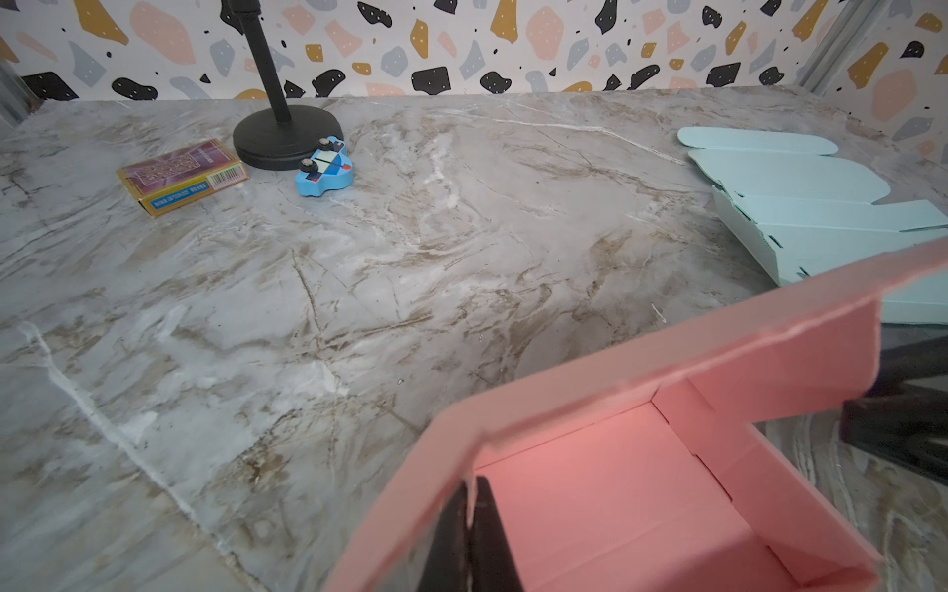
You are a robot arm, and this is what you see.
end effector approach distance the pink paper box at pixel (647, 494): 60 millimeters
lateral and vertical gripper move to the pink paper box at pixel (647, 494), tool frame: 101 millimeters right; 80 millimeters down
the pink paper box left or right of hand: Right
